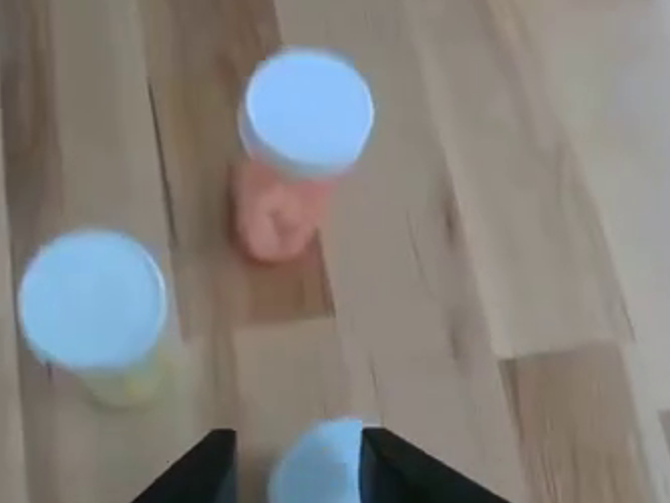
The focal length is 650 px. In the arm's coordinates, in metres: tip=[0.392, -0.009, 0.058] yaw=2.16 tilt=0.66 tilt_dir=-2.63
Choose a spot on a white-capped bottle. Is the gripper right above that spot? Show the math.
White-capped bottle: at (318, 495)
Going straight down, the gripper lands at: (312, 453)
Gap right in the picture ≈ 0.001 m
Gap up in the picture ≈ -0.007 m
Picture right, in the arm's axes = (cos(yaw), sin(yaw)) = (cos(2.16), sin(2.16)) = (-0.556, 0.831)
Picture up, in the arm's axes = (-sin(yaw), cos(yaw)) = (-0.831, -0.556)
Move = gap right × picture right + gap up × picture up = 0.001 × (-0.556, 0.831) + (-0.007) × (-0.831, -0.556) = (0.005, 0.005) m
Target = tip + move = (0.392, -0.009) + (0.005, 0.005) = (0.397, -0.004) m
Distance to move = √(0.005² + 0.005²) = 0.007 m
Lined up (within 0.02 m)? 0.007 < 0.02, so yes
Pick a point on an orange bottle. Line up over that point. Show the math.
Orange bottle: at (298, 151)
Going straight down, the gripper lands at: (312, 453)
Gap right in the picture ≈ -0.001 m
Gap up in the picture ≈ 0.057 m
Picture right, in the arm's axes = (cos(yaw), sin(yaw)) = (cos(2.16), sin(2.16)) = (-0.556, 0.831)
Picture up, in the arm's axes = (-sin(yaw), cos(yaw)) = (-0.831, -0.556)
Move = gap right × picture right + gap up × picture up = -0.001 × (-0.556, 0.831) + 0.057 × (-0.831, -0.556) = (-0.047, -0.033) m
Target = tip + move = (0.392, -0.009) + (-0.047, -0.033) = (0.345, -0.042) m
Distance to move = √((-0.047)² + (-0.033)²) = 0.057 m
Already lined up (within 0.02 m)? 0.057 ≥ 0.02, so no
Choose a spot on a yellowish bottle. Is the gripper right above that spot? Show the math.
Yellowish bottle: at (93, 310)
Going straight down, the gripper lands at: (312, 453)
Gap right in the picture ≈ -0.038 m
Gap up in the picture ≈ 0.024 m
Picture right, in the arm's axes = (cos(yaw), sin(yaw)) = (cos(2.16), sin(2.16)) = (-0.556, 0.831)
Picture up, in the arm's axes = (-sin(yaw), cos(yaw)) = (-0.831, -0.556)
Move = gap right × picture right + gap up × picture up = -0.038 × (-0.556, 0.831) + 0.024 × (-0.831, -0.556) = (0.001, -0.045) m
Target = tip + move = (0.392, -0.009) + (0.001, -0.045) = (0.393, -0.054) m
Distance to move = √(0.001² + (-0.045)²) = 0.045 m
Lined up (within 0.02 m)? 0.045 ≥ 0.02, so no
